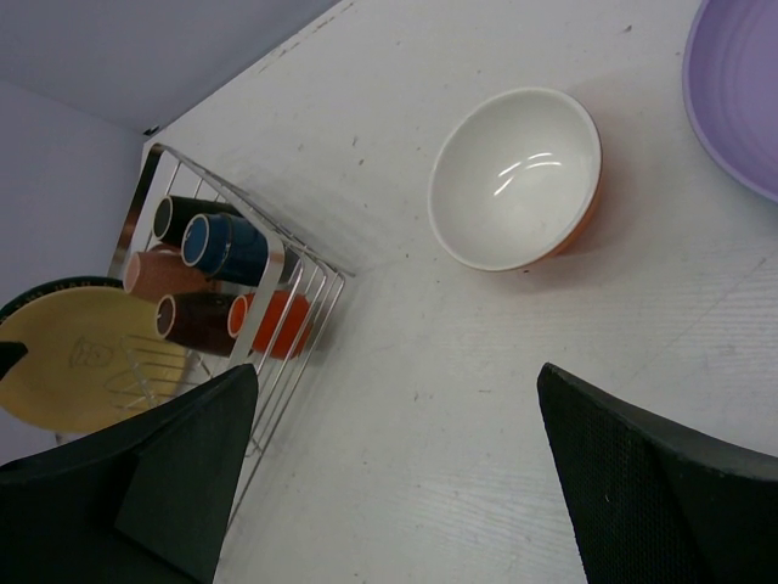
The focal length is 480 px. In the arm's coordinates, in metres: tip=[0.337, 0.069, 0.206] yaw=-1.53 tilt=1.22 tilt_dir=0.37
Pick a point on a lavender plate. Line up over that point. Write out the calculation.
Lavender plate: at (731, 61)
Going straight down, the gripper lands at: (604, 380)
Offset right in the picture ≈ 0.087 m
Offset up in the picture ≈ 0.168 m
Picture right, in the arm's axes = (cos(yaw), sin(yaw)) = (cos(-1.53), sin(-1.53)) = (0.041, -0.999)
Picture up, in the arm's axes = (-sin(yaw), cos(yaw)) = (0.999, 0.041)
Move = offset right × picture right + offset up × picture up = 0.087 × (0.041, -0.999) + 0.168 × (0.999, 0.041) = (0.171, -0.080) m
New position = tip + move = (0.337, 0.069) + (0.171, -0.080) = (0.508, -0.011) m
Distance to move = √(0.171² + (-0.080)²) = 0.189 m
Already lined up (within 0.02 m)? 0.189 ≥ 0.02, so no
